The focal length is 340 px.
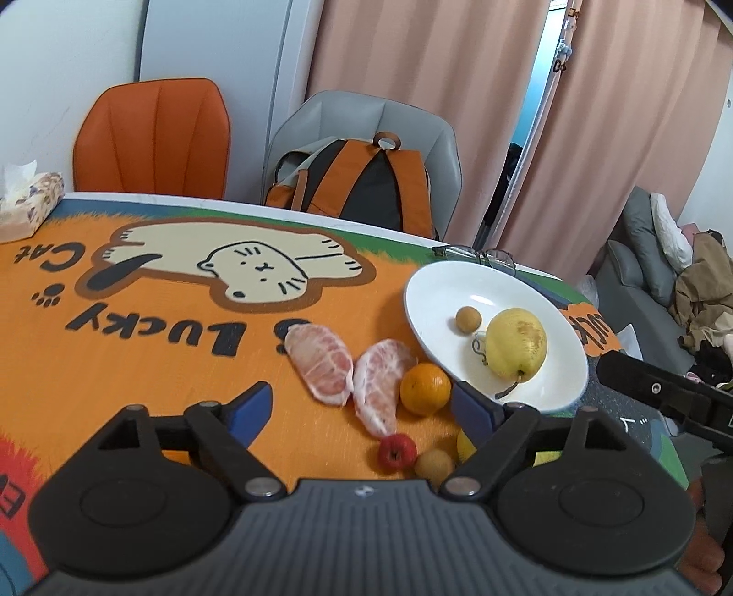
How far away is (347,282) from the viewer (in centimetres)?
37.3

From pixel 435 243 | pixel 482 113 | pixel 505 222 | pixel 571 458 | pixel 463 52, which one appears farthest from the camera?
pixel 505 222

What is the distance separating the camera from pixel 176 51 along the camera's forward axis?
695mm

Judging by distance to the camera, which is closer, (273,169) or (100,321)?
(100,321)

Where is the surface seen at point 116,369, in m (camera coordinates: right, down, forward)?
(-0.197, 0.050, 0.217)

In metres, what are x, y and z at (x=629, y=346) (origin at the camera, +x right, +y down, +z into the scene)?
(1.318, 0.197, 1.302)

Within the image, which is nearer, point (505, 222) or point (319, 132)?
point (319, 132)

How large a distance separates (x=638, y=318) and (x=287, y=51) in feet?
6.326

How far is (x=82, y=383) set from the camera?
0.641 feet

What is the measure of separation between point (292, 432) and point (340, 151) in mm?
653

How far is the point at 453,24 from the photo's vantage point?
1.024 metres

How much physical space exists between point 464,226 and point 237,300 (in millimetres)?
1520

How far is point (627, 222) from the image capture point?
1.552 metres

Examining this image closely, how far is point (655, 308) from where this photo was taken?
137.1 cm

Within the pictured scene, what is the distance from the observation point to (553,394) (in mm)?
277

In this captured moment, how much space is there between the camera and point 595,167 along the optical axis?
1373mm

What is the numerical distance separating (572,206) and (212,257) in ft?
5.931

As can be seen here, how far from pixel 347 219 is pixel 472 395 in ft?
1.906

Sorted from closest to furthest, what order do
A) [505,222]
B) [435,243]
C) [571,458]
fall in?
[571,458], [435,243], [505,222]

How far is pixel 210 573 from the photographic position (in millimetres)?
36

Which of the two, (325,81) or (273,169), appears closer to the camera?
(273,169)

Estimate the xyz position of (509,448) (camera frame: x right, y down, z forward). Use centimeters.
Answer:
(3.6, 3.5, 7.3)

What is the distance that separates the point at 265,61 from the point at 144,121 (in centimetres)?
39.0
